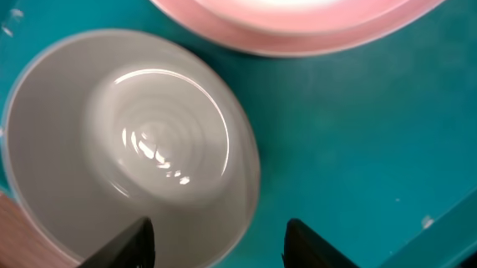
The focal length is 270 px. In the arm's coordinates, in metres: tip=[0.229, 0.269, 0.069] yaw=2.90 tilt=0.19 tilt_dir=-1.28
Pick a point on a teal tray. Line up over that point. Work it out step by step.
Teal tray: at (367, 116)
Spot straight below the gripper: (228, 168)
Offset right in the picture ~ 0.074 m
Offset up in the picture ~ 0.031 m
Picture right, in the arm's axes = (cos(yaw), sin(yaw)) = (cos(2.90), sin(2.90)) = (-0.971, 0.239)
Picture up, in the arm's axes = (-sin(yaw), cos(yaw)) = (-0.239, -0.971)
Move = offset right * picture right + offset up * picture up = 0.074 * (-0.971, 0.239) + 0.031 * (-0.239, -0.971) = (-0.079, -0.012) m
New position = tip + move = (0.229, 0.269) + (-0.079, -0.012) = (0.150, 0.257) m
Length of the move = sqrt((-0.079)**2 + (-0.012)**2) = 0.080 m
Already lined up (within 0.02 m)? 0.080 >= 0.02, so no
